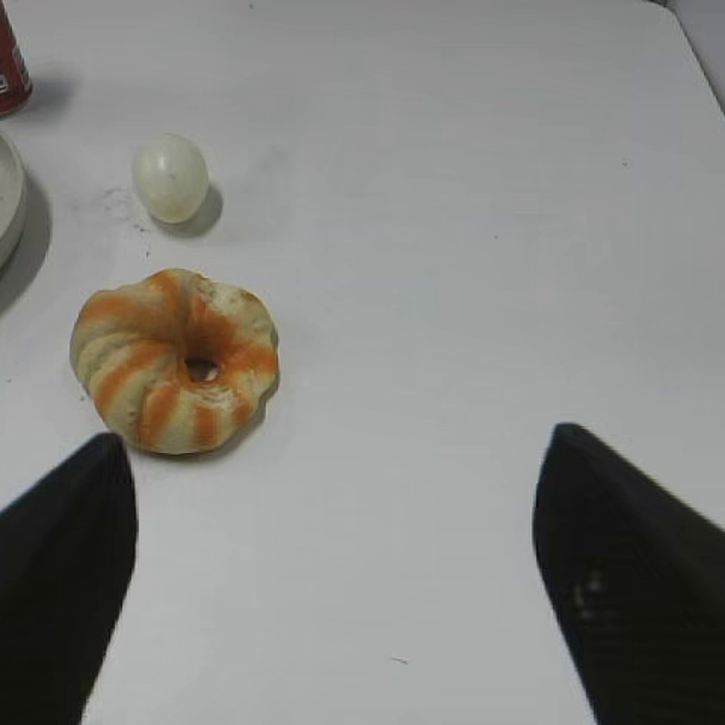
- side offset from the fingertips to the egg: 97 millimetres left
- fingertip approach distance the egg: 358 millimetres
